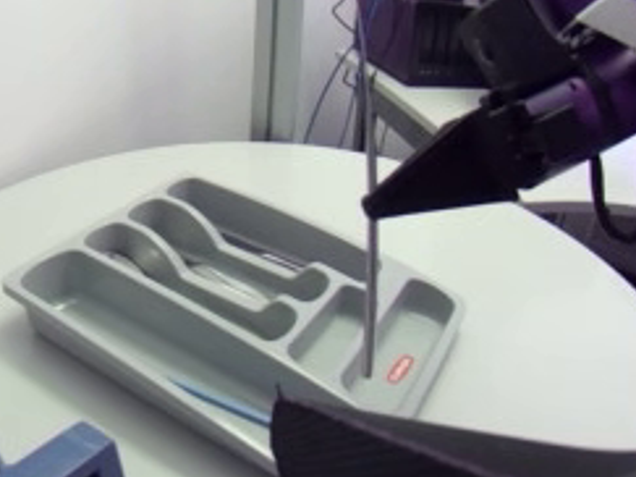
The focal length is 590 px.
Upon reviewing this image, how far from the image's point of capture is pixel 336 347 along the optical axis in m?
0.540

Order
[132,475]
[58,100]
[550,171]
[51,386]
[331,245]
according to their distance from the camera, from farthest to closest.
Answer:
1. [58,100]
2. [331,245]
3. [51,386]
4. [132,475]
5. [550,171]

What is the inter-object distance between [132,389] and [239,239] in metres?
0.258

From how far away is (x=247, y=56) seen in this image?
1269 mm

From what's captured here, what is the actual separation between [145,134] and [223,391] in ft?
2.160

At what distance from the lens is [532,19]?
30.0cm

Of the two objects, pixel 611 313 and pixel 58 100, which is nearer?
pixel 611 313

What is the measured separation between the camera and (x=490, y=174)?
29.7 centimetres

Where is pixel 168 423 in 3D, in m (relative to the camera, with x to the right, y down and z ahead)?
(-0.113, 0.148, 0.446)

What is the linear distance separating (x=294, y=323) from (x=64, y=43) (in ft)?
1.807

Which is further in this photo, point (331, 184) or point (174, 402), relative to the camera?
point (331, 184)

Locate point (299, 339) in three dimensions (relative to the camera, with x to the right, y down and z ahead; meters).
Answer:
(-0.014, 0.085, 0.502)

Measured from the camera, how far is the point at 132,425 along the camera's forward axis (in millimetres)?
436

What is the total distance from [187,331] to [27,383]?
147 mm

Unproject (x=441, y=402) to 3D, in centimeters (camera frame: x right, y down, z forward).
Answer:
(11.8, 14.1, 51.6)

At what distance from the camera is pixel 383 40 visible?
52.03 inches

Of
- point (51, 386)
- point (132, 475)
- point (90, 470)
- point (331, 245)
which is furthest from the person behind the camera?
point (331, 245)

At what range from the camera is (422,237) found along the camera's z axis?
757 mm

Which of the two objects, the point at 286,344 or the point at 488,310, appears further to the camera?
the point at 488,310

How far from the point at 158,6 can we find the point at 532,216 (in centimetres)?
69.4

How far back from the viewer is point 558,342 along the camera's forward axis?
61.7 cm

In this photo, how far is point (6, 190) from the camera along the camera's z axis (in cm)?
71.4

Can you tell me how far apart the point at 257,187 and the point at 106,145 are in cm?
30.3
